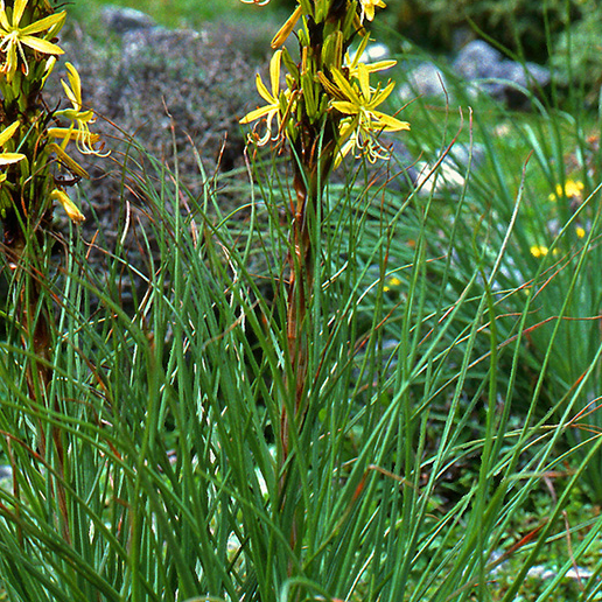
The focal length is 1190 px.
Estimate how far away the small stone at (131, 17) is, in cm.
649.2
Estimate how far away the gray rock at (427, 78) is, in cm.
611.9
